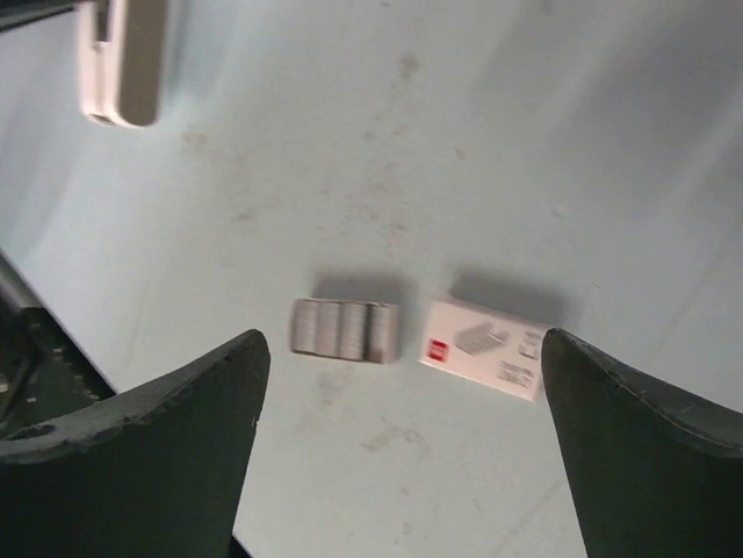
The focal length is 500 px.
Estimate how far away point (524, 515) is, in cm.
21.8
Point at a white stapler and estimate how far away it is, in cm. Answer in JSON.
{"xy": [122, 23], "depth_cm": 26.3}
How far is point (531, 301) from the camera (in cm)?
22.4
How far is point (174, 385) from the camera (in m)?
0.10
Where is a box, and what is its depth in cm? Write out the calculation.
Pixel: (481, 345)
Endpoints: (476, 381), (496, 313)
Apparent span = √((496 - 476)² + (381 - 313)²) = 71 px
True span ≈ 3.0 cm
Depth = focal length · true span / apparent span = 500 · 3.0 / 71 = 21.1 cm
